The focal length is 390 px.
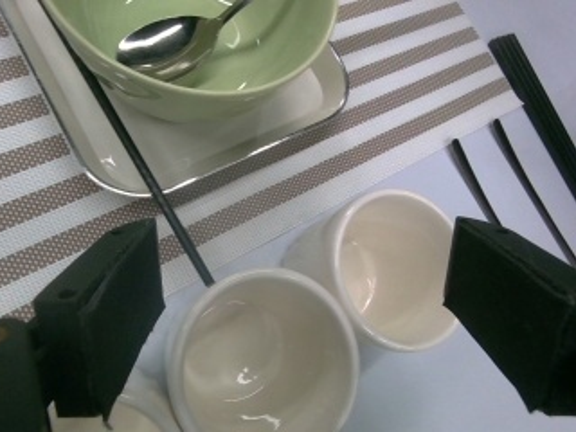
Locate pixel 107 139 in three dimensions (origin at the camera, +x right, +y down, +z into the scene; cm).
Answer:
(-8.8, -3.7, 18.6)

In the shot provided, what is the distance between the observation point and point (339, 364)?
5.47 inches

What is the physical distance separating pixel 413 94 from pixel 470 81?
5.5cm

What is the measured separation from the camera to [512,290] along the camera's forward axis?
0.261 ft

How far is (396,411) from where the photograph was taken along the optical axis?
209 millimetres

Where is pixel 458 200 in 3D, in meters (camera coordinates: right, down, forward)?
(0.110, -0.010, 0.259)

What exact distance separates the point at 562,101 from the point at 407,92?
5.84 inches

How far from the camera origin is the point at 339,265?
14.2 cm

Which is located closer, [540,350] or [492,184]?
[540,350]

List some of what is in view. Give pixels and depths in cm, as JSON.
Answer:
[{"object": "black chopstick", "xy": [141, 170], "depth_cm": 16.8}, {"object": "spoon", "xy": [171, 42], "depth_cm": 17.6}, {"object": "white cup", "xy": [263, 359], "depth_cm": 18.5}]

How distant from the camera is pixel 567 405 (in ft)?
0.240

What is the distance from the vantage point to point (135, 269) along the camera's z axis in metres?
0.080

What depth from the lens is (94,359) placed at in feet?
0.206

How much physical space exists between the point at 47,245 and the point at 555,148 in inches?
13.26

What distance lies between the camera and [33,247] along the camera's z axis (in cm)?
16.7

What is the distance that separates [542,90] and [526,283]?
0.969 feet

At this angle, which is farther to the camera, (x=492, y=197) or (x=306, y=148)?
(x=492, y=197)

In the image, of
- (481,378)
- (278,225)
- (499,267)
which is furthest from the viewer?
(481,378)
